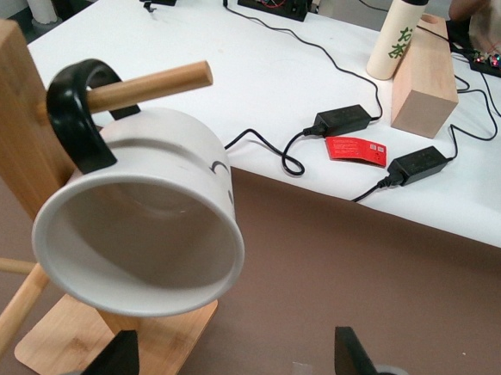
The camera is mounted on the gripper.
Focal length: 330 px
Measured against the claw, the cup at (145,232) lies left.
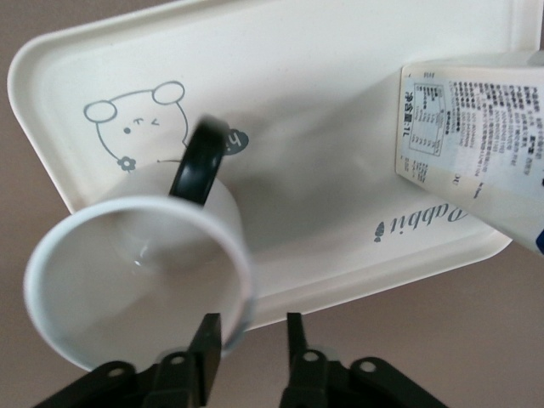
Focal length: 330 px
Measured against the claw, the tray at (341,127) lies right.
